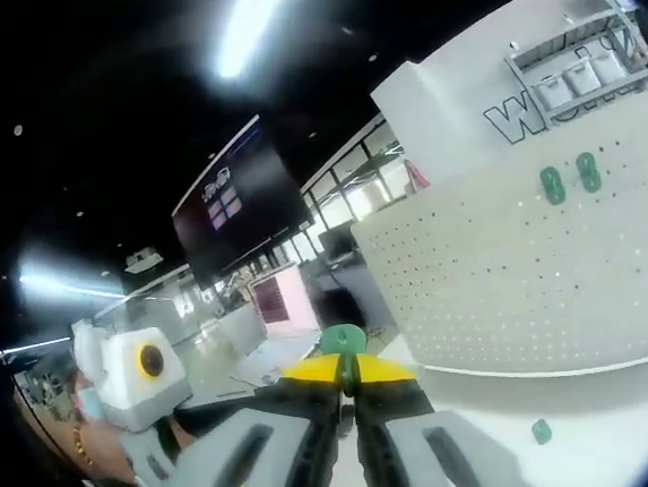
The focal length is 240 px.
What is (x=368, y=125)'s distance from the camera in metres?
3.625

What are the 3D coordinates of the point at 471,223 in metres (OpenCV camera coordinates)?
(0.194, -0.026, 0.275)

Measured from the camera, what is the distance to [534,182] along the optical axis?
0.186 m

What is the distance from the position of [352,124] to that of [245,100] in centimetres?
190.7

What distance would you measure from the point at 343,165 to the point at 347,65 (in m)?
2.586

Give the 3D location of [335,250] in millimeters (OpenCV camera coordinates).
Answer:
(151, 98, 3185)

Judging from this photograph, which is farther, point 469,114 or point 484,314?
point 469,114

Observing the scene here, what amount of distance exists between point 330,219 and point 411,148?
317.1 centimetres

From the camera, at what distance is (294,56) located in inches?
69.45

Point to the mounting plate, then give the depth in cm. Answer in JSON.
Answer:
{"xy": [510, 281], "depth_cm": 25.1}

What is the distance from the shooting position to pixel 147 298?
14.942ft

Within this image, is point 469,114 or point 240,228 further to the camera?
point 469,114

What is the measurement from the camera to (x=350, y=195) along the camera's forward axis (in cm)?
478.3

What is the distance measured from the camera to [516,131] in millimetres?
1666

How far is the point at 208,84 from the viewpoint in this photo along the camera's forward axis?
5.460 feet

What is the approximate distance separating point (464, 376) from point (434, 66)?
3046 mm

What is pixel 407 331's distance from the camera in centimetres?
46.4

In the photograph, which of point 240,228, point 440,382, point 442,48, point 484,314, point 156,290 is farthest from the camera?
point 156,290
